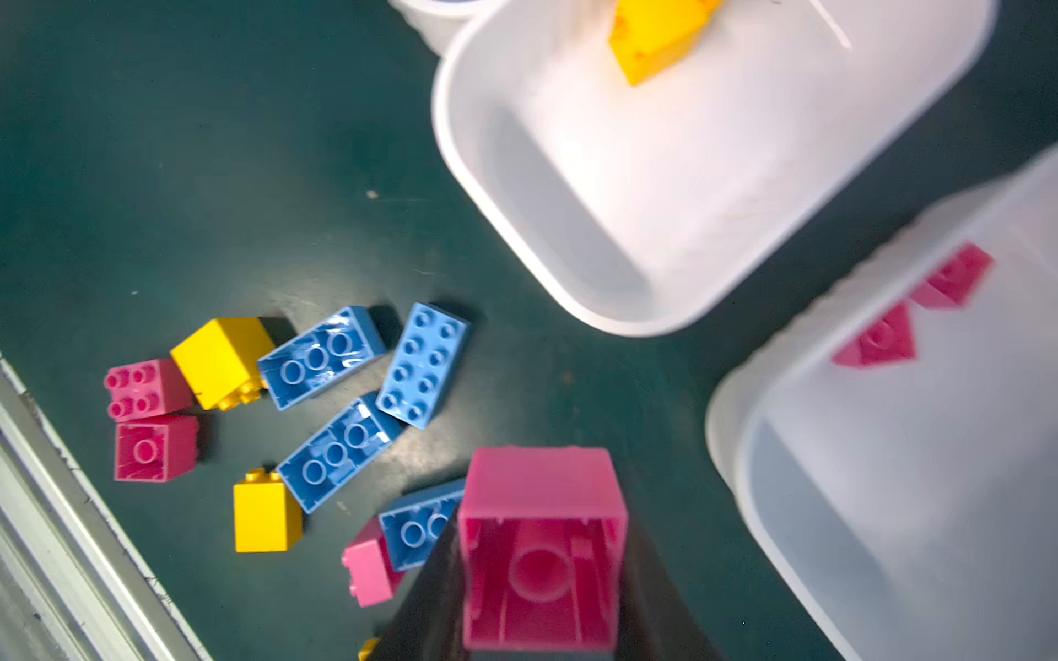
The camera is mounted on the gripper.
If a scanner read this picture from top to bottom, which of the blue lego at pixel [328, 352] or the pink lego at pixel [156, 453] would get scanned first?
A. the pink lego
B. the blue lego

B. the blue lego

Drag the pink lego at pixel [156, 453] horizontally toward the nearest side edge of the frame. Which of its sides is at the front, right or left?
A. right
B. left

B. left

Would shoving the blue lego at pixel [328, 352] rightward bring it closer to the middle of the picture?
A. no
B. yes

B. yes

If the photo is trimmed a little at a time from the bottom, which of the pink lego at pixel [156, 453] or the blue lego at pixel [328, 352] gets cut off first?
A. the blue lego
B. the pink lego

B. the pink lego

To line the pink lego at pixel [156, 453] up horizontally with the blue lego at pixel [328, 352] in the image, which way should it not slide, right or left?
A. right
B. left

B. left

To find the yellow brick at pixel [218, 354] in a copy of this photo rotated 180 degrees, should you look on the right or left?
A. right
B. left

A. right

